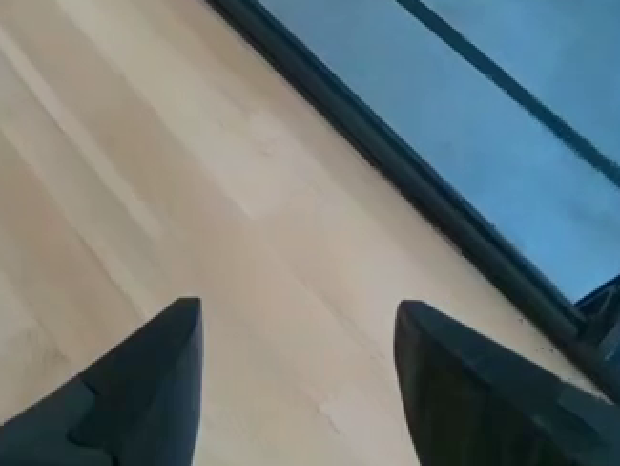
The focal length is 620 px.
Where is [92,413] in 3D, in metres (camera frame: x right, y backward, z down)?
(-0.023, -0.063, 0.019)

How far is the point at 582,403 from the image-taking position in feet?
0.23

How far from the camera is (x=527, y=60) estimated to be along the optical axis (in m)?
1.99

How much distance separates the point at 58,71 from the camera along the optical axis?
410 millimetres

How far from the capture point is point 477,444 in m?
0.08

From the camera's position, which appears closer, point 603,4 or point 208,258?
point 208,258

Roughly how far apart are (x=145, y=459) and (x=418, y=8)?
2122 mm

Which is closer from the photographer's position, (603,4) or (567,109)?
(567,109)

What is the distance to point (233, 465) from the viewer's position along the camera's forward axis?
0.32 meters

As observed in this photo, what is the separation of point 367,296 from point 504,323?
0.293ft

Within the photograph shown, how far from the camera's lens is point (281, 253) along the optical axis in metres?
0.39

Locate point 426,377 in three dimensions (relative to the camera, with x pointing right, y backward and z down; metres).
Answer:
(0.018, -0.098, 0.022)

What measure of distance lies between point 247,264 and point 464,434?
0.971ft

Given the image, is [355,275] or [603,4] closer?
[355,275]

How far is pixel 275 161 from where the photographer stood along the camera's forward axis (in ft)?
1.38

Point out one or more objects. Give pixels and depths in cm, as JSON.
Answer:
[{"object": "table", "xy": [296, 321], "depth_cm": 36.5}]

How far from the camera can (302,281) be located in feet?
1.25
